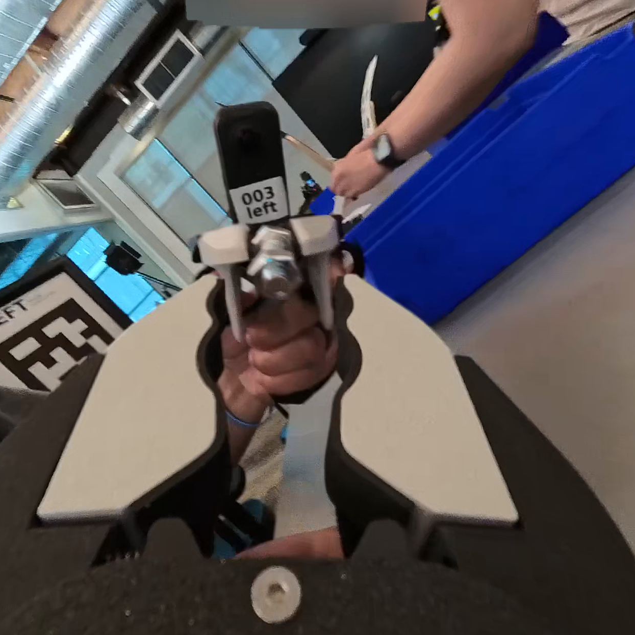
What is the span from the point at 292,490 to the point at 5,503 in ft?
1.101

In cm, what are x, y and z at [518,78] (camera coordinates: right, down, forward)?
(40.1, -48.9, 87.3)

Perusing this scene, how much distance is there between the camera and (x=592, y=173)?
387 mm

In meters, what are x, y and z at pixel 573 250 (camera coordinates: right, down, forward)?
(0.205, -0.055, 0.357)

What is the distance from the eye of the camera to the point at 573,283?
0.322 metres

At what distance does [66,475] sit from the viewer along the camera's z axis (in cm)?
6.4

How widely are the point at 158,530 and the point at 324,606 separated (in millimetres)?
25

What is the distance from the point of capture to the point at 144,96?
13.303 ft

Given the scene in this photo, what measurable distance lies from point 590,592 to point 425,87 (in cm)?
61.0

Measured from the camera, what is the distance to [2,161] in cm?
301.0

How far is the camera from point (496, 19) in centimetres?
49.5

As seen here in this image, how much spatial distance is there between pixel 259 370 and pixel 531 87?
483 mm

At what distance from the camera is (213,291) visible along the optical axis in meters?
0.112

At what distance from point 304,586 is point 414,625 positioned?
0.51 inches

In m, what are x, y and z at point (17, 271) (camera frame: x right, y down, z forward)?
(-3.248, -0.496, 4.106)

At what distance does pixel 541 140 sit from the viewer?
0.371 metres

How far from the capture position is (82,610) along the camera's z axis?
0.046 metres
